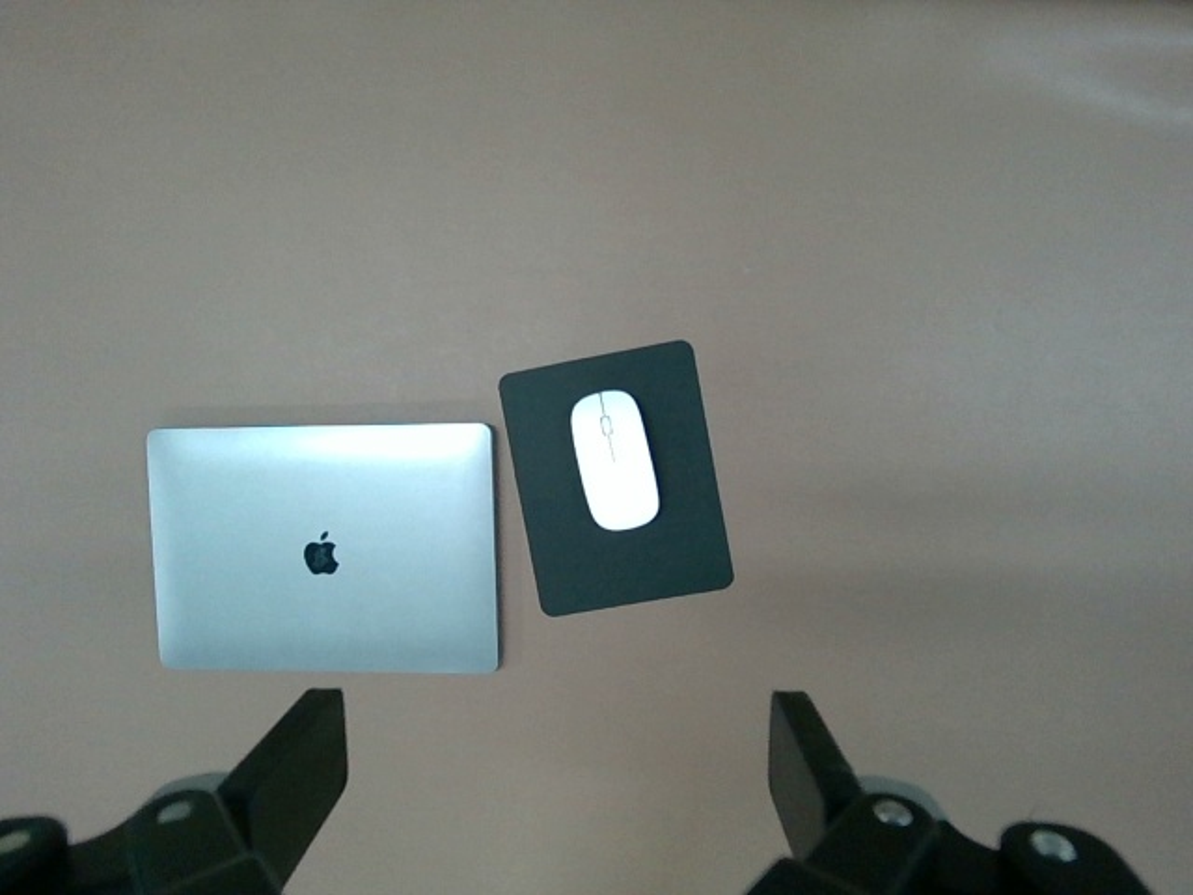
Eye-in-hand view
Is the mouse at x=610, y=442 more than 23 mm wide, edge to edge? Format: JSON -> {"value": true}
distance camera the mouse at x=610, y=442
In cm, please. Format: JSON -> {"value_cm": 58.4}
